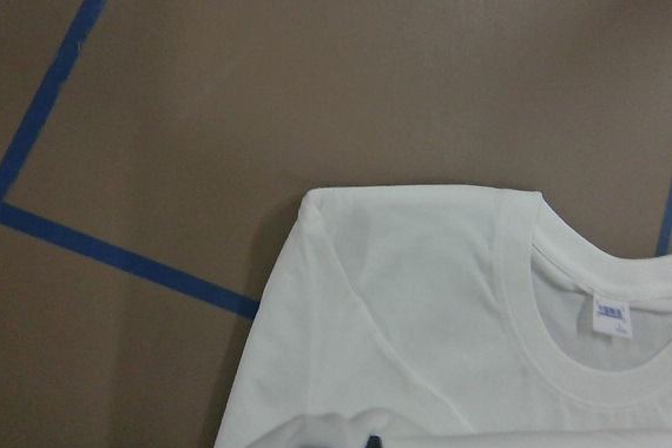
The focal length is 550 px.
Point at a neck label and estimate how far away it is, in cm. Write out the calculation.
Pixel: (610, 311)
Opposite edges: (613, 300), (613, 335)
Size in pixels = 335 - 300 = 35 px
Actual size ≈ 2.3 cm
Distance from the camera = focal length · actual size / size in pixels = 550 · 2.3 / 35 = 36.1 cm
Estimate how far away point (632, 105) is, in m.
0.385
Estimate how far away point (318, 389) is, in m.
0.301
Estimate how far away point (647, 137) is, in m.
0.386
